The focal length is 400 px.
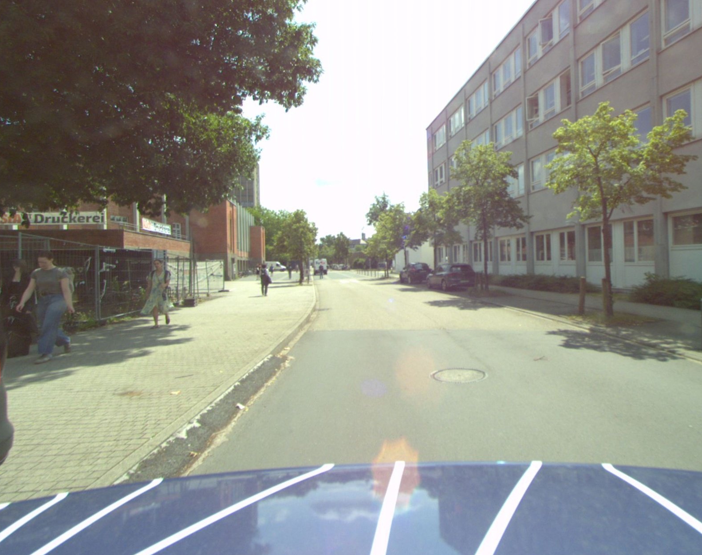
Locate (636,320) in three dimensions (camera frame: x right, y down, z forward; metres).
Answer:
(6.90, 1.05, 9.02)

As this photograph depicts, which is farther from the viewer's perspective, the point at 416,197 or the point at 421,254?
the point at 421,254

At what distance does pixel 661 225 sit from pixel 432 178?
98.4 ft

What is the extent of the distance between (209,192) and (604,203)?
15396mm

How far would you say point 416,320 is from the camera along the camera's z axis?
1126 cm

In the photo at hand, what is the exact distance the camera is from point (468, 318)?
36.8 feet

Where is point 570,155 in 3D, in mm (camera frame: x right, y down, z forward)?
(5172, -2860, 8788)

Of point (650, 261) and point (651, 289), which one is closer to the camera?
point (651, 289)

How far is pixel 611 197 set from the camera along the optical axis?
899 cm

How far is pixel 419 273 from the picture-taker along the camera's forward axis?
2832cm

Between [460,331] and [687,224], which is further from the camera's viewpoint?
[687,224]

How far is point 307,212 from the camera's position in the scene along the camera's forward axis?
110ft

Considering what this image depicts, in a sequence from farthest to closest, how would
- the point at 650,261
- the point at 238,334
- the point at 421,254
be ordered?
the point at 421,254, the point at 650,261, the point at 238,334

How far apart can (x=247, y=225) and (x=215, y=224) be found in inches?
1162

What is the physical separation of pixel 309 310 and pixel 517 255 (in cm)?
1588

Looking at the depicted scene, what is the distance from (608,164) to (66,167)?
15.2 meters

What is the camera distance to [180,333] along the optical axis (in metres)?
10.2

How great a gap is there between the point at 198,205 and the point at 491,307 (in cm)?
1362

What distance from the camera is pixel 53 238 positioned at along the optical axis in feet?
90.1

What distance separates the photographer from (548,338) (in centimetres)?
787

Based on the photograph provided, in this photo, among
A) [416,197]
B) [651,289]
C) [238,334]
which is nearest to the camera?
[238,334]

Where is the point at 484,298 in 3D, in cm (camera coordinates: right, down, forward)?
(572, 87, 1660)

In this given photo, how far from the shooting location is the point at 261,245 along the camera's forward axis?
7830cm
